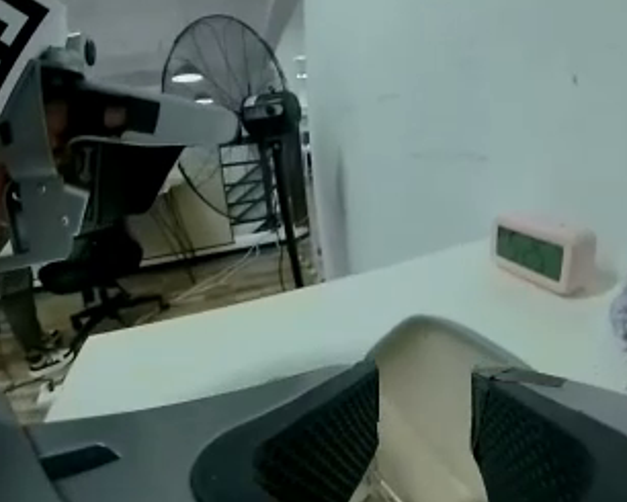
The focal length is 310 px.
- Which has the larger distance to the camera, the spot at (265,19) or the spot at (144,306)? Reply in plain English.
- Looks like the spot at (265,19).
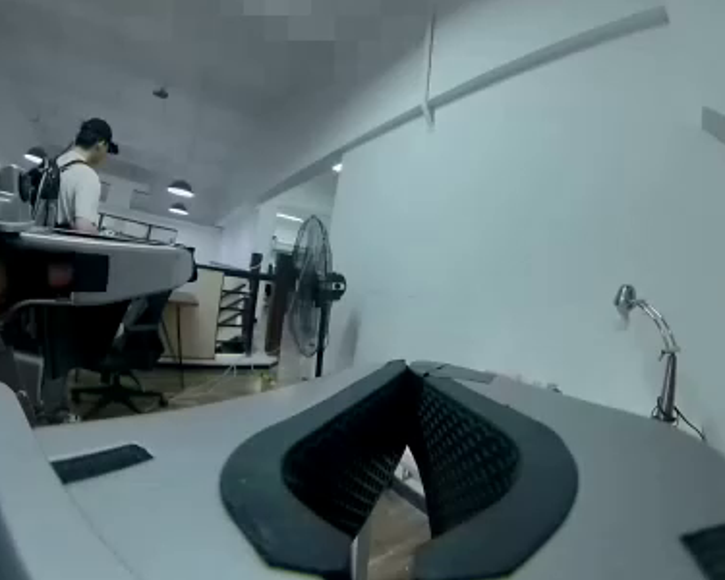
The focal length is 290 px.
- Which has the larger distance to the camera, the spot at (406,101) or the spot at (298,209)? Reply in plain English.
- Looks like the spot at (298,209).
